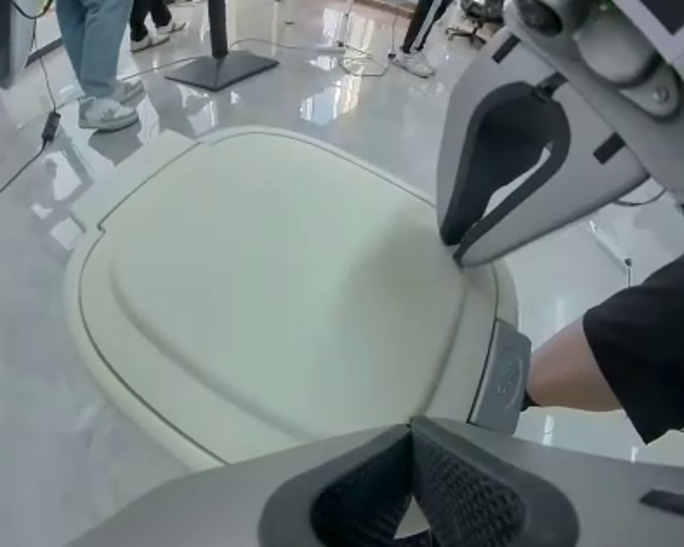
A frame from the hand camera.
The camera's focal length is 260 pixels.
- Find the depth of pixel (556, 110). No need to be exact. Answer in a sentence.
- From the lens, pixel (556, 110) is about 0.07 m away.
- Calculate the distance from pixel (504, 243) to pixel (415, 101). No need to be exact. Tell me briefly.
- Straight-line distance, pixel (504, 243) to pixel (415, 101): 1.31 m.
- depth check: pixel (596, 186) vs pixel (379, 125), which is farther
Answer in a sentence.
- Of pixel (596, 186) and pixel (379, 125), the more distant from the viewpoint is pixel (379, 125).
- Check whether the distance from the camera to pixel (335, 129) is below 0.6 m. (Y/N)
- N
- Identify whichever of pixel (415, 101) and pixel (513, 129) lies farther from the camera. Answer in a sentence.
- Looking at pixel (415, 101) and pixel (513, 129), the one further back is pixel (415, 101).
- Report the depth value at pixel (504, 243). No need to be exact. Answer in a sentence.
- In camera coordinates, pixel (504, 243) has a depth of 0.10 m.
